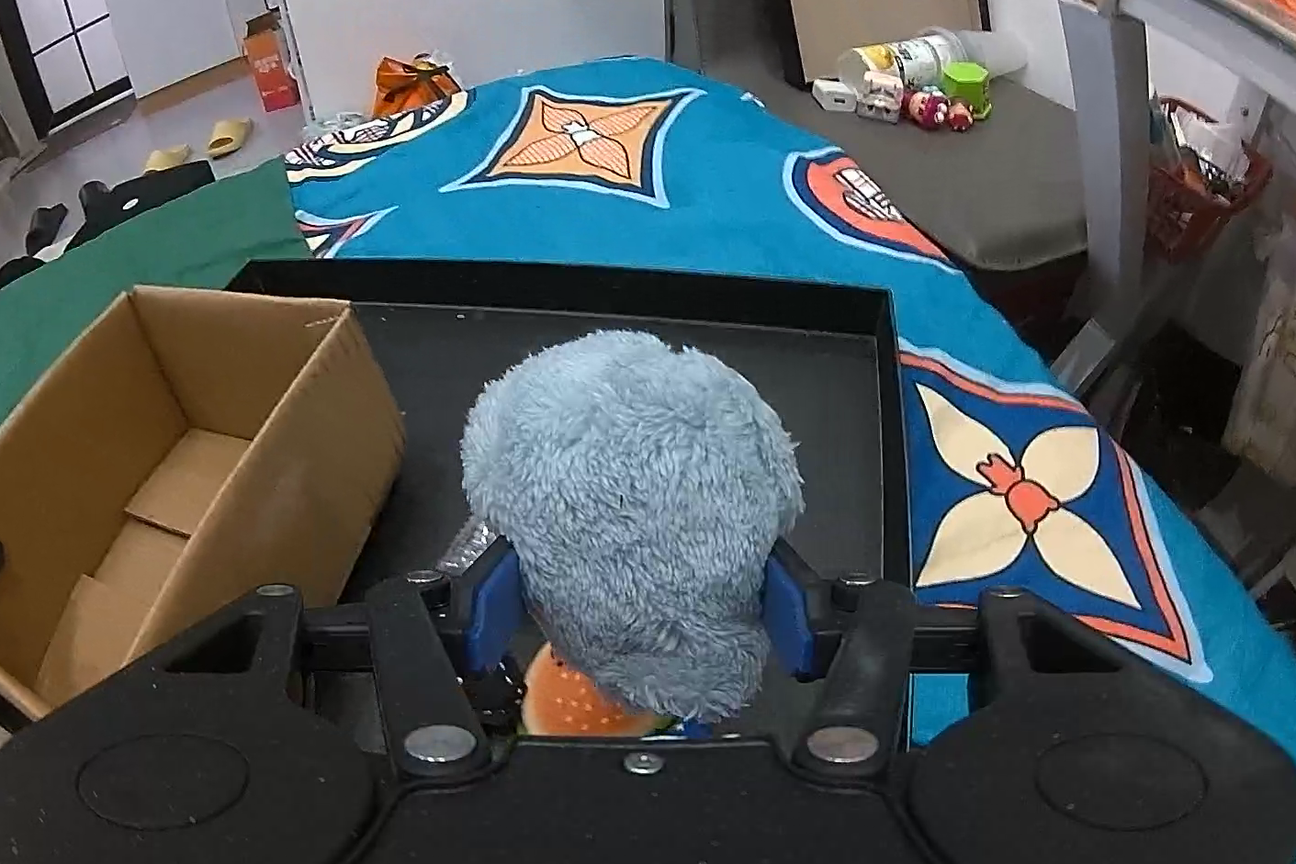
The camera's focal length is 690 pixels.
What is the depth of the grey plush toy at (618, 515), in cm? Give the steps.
Physical size ≈ 5.6 cm
Edge pixels: (463, 478), (769, 552)
Apparent size = sqrt((769 - 463)^2 + (552 - 478)^2) = 315 px
Depth = focal length * physical size / apparent size = 690 * 5.6 / 315 = 12.3 cm
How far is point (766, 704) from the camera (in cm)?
22.9
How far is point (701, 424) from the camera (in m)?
0.12
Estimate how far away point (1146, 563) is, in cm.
25.2
